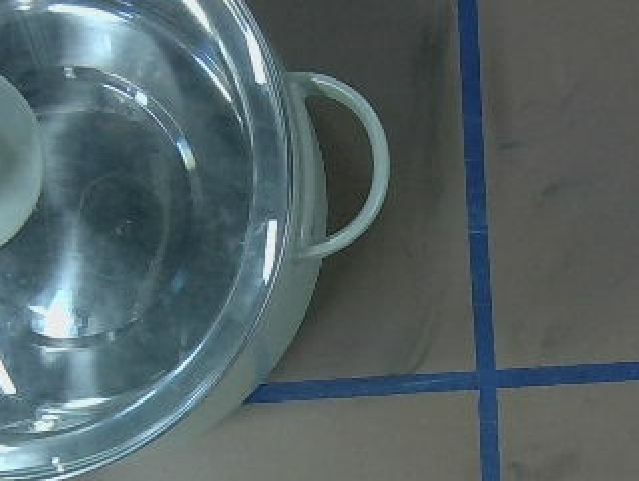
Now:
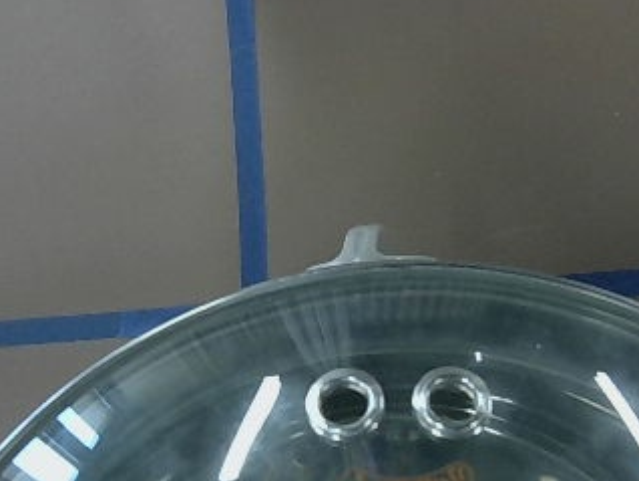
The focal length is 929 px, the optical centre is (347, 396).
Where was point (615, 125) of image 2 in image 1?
out of view
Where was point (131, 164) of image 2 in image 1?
out of view
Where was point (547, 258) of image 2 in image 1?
out of view
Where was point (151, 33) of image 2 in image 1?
out of view
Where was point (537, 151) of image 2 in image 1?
out of view
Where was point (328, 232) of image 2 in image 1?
out of view
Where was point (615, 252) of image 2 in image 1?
out of view
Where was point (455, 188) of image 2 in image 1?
out of view
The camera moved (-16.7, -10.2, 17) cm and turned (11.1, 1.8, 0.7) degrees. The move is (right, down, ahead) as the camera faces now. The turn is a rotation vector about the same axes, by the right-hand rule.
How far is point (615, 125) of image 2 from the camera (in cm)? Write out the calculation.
In image 1: out of view, so can't triangulate
Depth by eye ≈ 34.7 cm
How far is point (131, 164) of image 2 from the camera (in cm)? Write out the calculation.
In image 1: out of view, so can't triangulate
Depth by eye ≈ 35.1 cm
